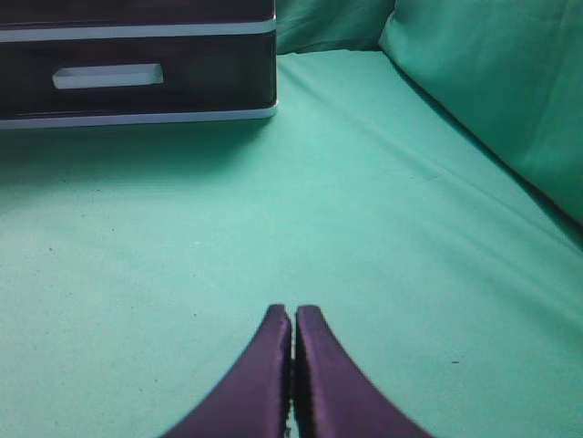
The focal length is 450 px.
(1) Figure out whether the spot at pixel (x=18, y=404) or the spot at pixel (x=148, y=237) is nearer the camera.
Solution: spot at pixel (x=18, y=404)
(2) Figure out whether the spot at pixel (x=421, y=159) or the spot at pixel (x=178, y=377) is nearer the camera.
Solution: spot at pixel (x=178, y=377)
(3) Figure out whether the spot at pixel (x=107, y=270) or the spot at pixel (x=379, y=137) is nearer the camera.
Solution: spot at pixel (x=107, y=270)
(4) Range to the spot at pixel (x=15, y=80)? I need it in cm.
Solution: 46.2
